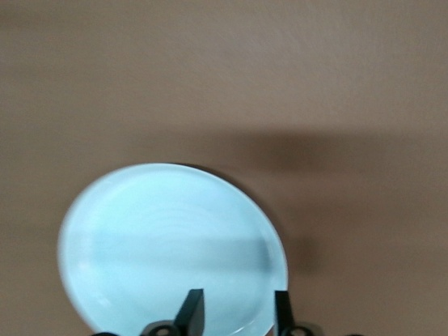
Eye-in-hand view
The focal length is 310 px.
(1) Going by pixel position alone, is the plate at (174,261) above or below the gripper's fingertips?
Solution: above
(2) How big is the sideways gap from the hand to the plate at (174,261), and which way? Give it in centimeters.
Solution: 6.2 to the left
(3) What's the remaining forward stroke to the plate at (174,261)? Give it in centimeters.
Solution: 10.3
